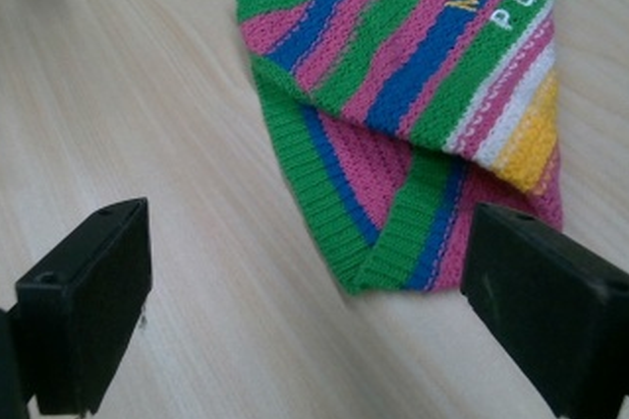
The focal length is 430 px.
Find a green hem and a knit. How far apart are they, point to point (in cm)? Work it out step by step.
Green hem: at (400, 240), depth: about 16.3 cm
Knit: at (427, 63), depth: about 17.4 cm
Offset in the image plane: about 7.2 cm
Depth offset = 17.4 - 16.3 = 1.1 cm
Total distance = sqrt(offset in the image plane^2 + depth offset^2) = sqrt(7.2^2 + 1.1^2) = 7.3 cm
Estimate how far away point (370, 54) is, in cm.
18.4
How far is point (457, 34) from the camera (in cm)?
17.6
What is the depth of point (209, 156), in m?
0.199
